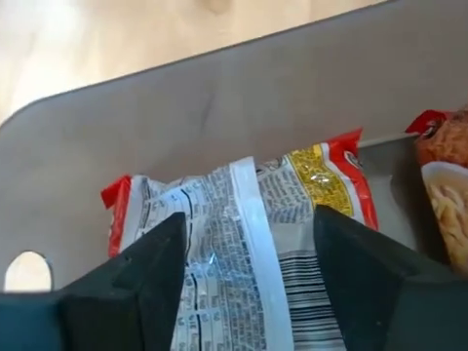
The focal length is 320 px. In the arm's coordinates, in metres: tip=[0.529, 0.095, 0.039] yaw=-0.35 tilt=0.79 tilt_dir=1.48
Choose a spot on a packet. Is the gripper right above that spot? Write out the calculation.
Packet: at (233, 311)
Spot straight below the gripper: (247, 231)
Offset right in the picture ≈ -0.006 m
Offset up in the picture ≈ -0.025 m
Picture right, in the arm's axes = (cos(yaw), sin(yaw)) = (cos(-0.35), sin(-0.35)) = (0.939, -0.343)
Picture up, in the arm's axes = (-sin(yaw), cos(yaw)) = (0.343, 0.939)
Move = offset right × picture right + offset up × picture up = -0.006 × (0.939, -0.343) + (-0.025) × (0.343, 0.939) = (-0.014, -0.021) m
Target = tip + move = (0.529, 0.095) + (-0.014, -0.021) = (0.515, 0.074) m
Distance to move = √((-0.014)² + (-0.021)²) = 0.025 m
Lined up (within 0.02 m)? 0.025 ≥ 0.02, so no
